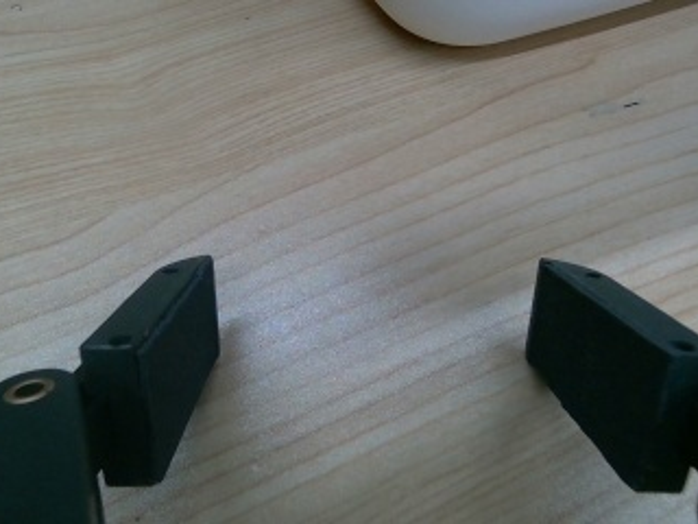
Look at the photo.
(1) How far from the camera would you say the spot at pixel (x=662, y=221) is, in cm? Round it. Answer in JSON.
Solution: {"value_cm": 13}
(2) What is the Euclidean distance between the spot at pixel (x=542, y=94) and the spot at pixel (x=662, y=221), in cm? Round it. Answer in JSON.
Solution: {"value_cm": 5}
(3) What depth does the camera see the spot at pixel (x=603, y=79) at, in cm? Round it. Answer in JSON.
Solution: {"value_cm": 15}
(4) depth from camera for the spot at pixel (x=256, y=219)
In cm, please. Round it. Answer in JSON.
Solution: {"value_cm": 12}
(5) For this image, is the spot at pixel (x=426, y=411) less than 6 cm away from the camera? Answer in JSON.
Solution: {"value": false}
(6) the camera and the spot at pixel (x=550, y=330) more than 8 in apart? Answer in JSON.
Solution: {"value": false}
